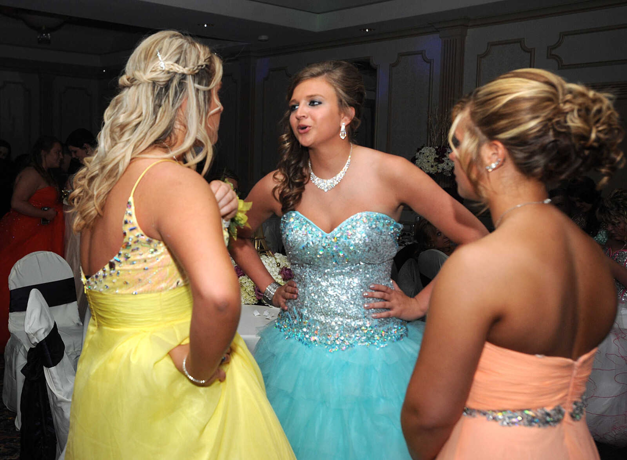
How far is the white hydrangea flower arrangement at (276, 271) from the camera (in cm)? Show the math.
Endpoints: (239, 284), (292, 270)
True span ≈ 30.1 cm
Apparent span = √((292 - 239)² + (284 - 270)²) = 55 px
Focal length ≈ 600 px
Distance from the camera = focal length · true span / apparent span = 600 · 30.1 / 55 = 328.4 cm
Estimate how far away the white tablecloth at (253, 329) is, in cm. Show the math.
Endpoints: (278, 308), (250, 351)
True span ≈ 25.6 cm
Apparent span = √((278 - 250)² + (351 - 308)²) = 51 px
Distance from the camera = focal length · true span / apparent span = 600 · 25.6 / 51 = 301.2 cm
